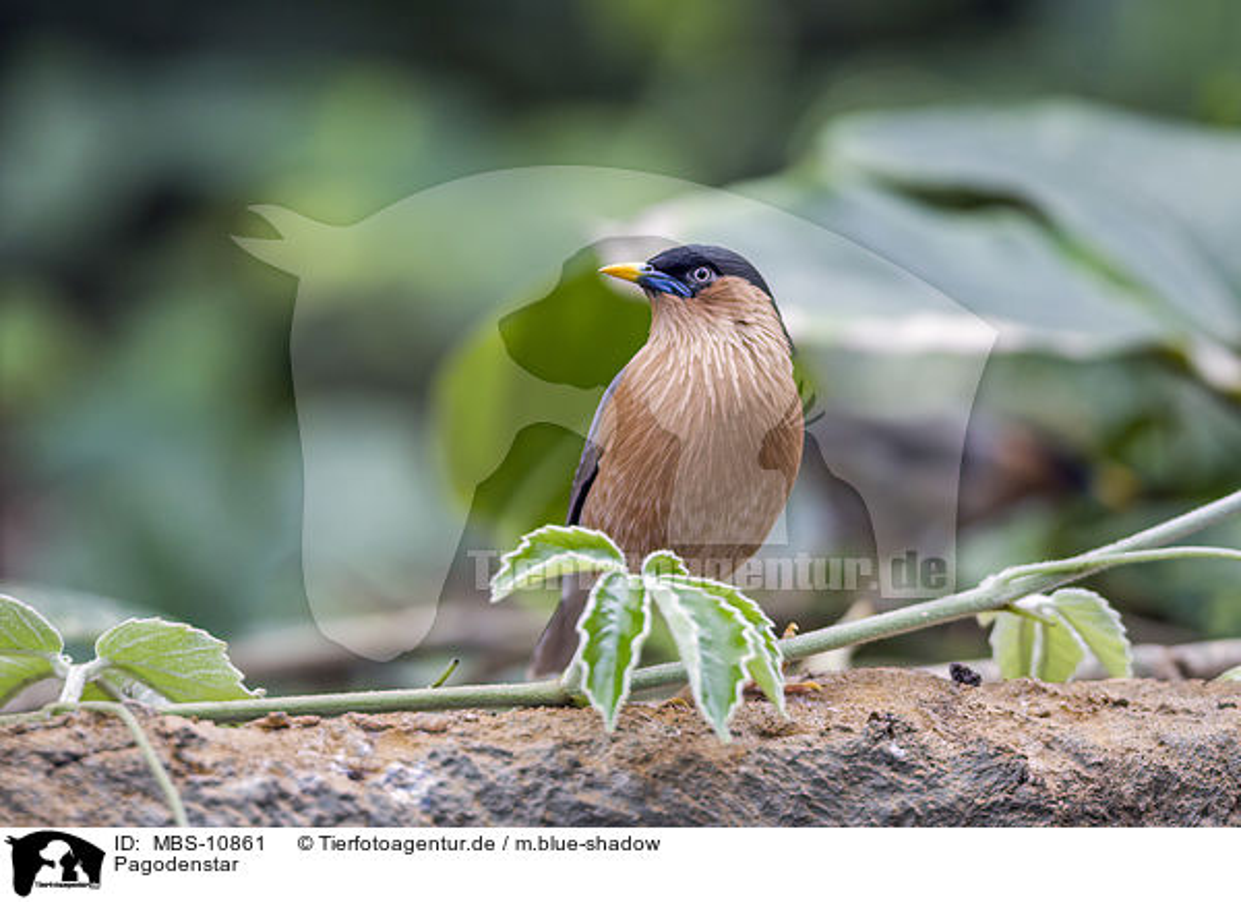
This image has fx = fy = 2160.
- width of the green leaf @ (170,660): 21 millimeters
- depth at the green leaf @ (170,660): 628 millimeters
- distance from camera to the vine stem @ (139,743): 574 millimeters
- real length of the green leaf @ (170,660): 48 millimeters
